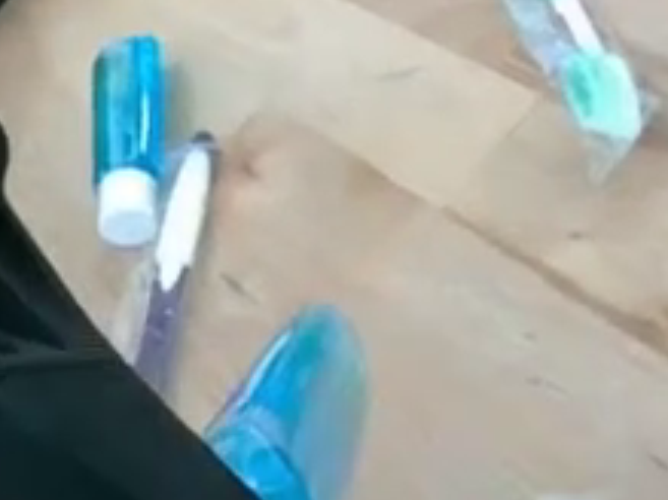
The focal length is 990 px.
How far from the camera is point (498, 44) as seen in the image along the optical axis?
34.2 centimetres

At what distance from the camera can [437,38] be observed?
1.166 feet

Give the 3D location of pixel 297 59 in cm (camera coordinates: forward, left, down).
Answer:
(38.2, 1.5, -7.0)

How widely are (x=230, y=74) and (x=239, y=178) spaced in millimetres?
51

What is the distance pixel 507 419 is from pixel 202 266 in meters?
0.127

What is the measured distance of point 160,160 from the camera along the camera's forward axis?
1.246 feet

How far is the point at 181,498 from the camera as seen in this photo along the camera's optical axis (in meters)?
0.088

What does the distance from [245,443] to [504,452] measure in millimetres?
163

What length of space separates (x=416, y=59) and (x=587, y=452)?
0.152 metres

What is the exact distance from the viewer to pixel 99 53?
405 mm

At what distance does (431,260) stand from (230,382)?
0.075 metres

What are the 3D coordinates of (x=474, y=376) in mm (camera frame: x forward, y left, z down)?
(288, -38, 36)

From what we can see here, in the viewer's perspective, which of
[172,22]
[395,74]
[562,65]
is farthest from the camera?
[172,22]

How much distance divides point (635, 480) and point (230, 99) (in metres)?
0.209

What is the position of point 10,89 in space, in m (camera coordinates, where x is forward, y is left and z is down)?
(0.460, 0.153, -0.076)

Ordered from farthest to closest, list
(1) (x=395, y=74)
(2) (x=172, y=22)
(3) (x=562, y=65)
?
(2) (x=172, y=22) → (1) (x=395, y=74) → (3) (x=562, y=65)

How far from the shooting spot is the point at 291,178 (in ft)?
1.163

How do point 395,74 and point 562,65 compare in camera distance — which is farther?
point 395,74

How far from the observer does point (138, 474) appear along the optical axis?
3.46 inches

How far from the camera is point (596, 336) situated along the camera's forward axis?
278 mm

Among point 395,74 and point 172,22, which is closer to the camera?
point 395,74

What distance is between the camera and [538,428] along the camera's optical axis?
27.3 cm
